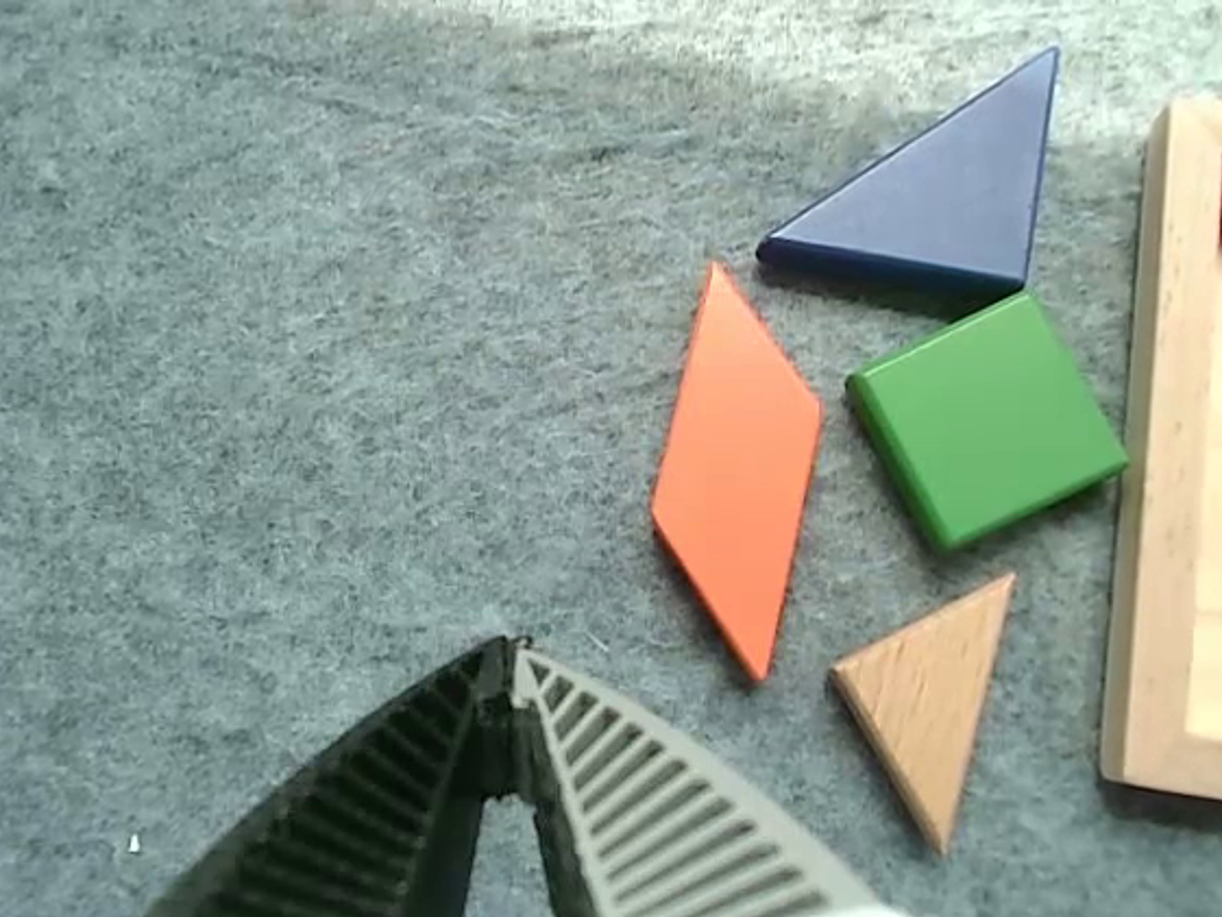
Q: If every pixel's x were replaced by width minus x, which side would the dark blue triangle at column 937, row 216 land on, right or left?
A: left
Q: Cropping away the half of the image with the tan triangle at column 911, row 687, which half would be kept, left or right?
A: left
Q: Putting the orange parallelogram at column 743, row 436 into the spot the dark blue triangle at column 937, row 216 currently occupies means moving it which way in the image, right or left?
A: right
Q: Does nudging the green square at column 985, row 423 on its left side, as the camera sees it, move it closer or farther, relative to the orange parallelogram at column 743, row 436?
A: farther
